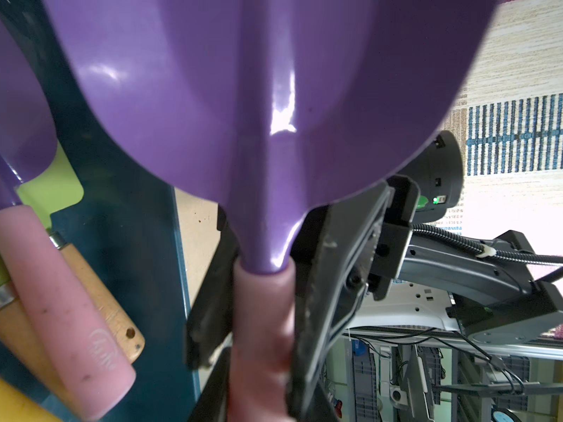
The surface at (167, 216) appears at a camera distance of 15.0 centimeters.
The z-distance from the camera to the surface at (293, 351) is 6.1 centimeters.
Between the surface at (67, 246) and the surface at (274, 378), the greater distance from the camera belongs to the surface at (67, 246).
